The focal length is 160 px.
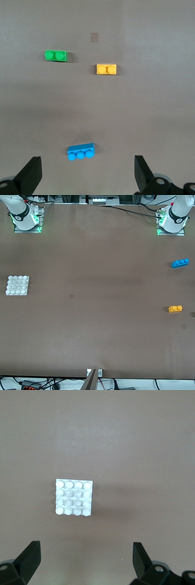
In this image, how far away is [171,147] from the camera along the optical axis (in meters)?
0.61

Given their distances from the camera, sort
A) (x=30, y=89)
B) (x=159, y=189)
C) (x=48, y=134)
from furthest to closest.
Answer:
(x=48, y=134)
(x=30, y=89)
(x=159, y=189)

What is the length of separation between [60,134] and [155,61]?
0.43 meters

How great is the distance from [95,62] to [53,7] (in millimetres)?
216

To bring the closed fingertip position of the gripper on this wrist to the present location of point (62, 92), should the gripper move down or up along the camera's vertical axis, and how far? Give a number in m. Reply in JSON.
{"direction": "up", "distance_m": 0.083}

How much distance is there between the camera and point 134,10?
0.50 meters

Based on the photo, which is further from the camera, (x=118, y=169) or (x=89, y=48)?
(x=118, y=169)

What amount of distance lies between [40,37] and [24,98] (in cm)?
22.2

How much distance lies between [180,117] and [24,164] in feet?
2.07

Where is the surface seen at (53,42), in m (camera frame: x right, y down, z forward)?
(-0.146, -0.181, 0.523)

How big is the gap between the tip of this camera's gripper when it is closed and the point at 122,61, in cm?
42.5

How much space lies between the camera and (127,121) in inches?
22.95

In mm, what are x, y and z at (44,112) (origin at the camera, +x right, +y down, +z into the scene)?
(-195, 57, 576)

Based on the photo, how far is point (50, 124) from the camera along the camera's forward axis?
58.6 cm

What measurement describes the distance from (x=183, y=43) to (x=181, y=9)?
4.15 inches

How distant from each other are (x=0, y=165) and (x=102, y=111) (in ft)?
1.53

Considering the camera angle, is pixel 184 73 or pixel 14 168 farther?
pixel 14 168

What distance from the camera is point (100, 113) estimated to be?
576 millimetres

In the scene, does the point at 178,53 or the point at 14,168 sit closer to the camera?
the point at 178,53

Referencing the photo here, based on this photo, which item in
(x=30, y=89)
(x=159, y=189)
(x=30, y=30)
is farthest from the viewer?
(x=30, y=89)

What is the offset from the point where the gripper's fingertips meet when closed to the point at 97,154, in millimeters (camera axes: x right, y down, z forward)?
(10, 160, 450)

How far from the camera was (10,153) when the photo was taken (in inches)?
24.09

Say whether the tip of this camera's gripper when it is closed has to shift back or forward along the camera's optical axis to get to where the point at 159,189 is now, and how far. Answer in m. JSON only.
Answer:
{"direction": "back", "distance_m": 0.068}

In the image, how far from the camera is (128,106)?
57.1 cm

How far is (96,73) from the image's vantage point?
544 mm

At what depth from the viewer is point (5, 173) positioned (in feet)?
2.07

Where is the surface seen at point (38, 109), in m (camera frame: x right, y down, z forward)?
(-0.216, 0.042, 0.573)
